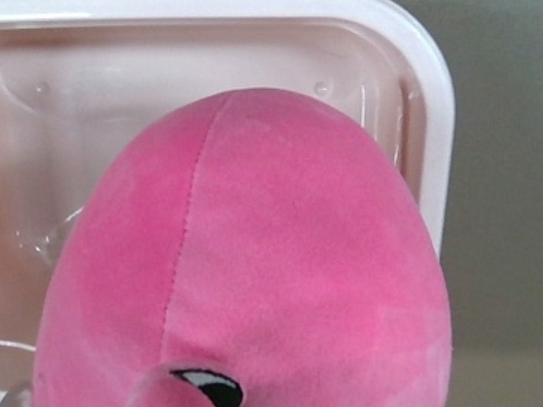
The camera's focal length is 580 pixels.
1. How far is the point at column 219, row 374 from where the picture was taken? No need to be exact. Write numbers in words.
one hundred thirty-eight millimetres
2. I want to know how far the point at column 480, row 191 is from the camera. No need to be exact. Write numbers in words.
four hundred eleven millimetres
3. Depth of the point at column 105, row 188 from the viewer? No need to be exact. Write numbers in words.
one hundred ninety-two millimetres
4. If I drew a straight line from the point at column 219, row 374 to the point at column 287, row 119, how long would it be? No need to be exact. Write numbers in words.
ninety-three millimetres
